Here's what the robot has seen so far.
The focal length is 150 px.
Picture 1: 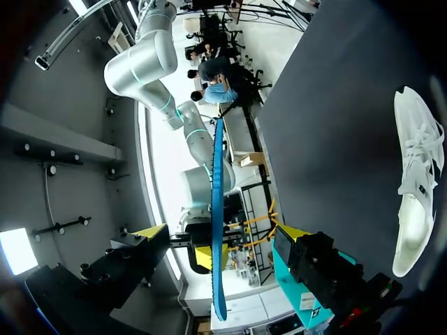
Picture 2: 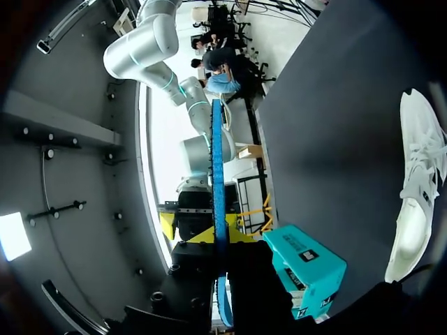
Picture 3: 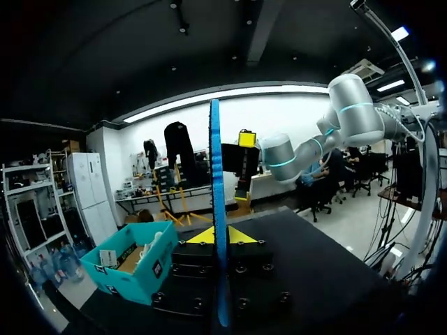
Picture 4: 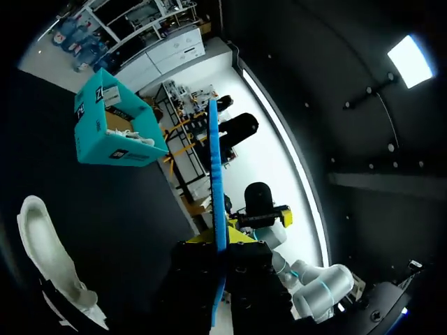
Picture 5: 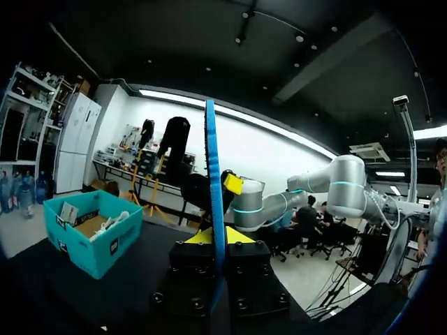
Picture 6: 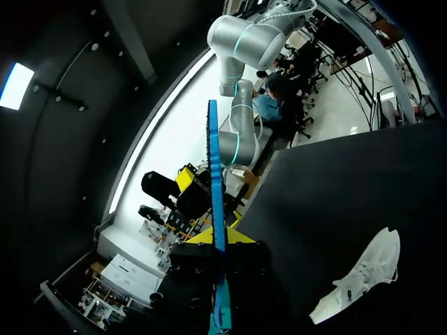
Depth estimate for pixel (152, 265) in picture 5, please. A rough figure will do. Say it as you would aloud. Forty-three centimetres.
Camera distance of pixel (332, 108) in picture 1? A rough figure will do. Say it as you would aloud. Twenty-nine centimetres.
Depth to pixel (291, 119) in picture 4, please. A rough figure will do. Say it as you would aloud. Two hundred seventy-nine centimetres.
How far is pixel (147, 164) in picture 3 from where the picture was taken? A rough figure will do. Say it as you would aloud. Three hundred nineteen centimetres.
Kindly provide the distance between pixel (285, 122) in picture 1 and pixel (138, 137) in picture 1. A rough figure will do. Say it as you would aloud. Three hundred six centimetres.
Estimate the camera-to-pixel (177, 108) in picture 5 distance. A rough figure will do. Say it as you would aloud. Three hundred sixteen centimetres.
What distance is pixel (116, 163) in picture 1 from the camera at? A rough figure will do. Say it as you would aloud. Two hundred sixty-one centimetres.
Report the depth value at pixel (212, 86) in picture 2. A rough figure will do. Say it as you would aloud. One hundred ninety-one centimetres.
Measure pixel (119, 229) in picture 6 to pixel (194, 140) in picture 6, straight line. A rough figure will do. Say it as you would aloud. Three hundred nine centimetres.
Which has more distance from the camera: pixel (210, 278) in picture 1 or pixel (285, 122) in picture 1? Pixel (210, 278) in picture 1.
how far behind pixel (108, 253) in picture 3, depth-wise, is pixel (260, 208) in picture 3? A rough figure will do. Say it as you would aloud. Two hundred fifty-eight centimetres.
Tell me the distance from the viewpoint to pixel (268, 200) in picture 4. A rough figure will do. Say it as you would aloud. Thirty-three centimetres.
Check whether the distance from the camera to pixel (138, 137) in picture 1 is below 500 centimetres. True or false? True.
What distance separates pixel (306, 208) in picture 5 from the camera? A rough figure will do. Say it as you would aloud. Two hundred thirty-nine centimetres.
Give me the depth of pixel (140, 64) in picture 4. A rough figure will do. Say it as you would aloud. One hundred ninety-four centimetres.
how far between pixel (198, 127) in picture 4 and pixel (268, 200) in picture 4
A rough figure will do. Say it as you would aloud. Two hundred sixty-eight centimetres.
